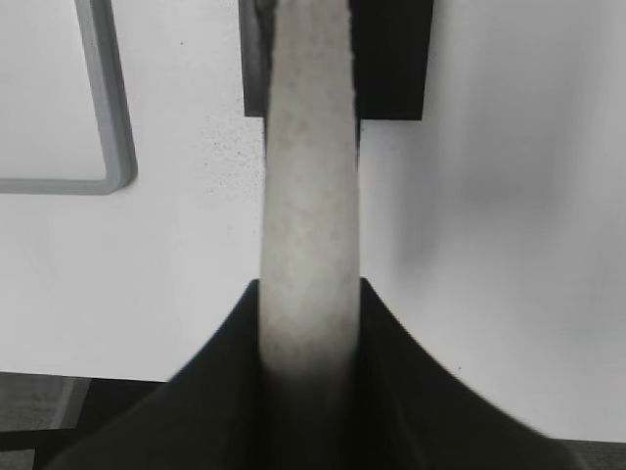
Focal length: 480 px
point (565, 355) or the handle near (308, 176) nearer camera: The handle near (308, 176).
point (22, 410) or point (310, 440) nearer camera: Point (310, 440).
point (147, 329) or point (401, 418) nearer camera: Point (401, 418).
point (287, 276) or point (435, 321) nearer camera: Point (287, 276).
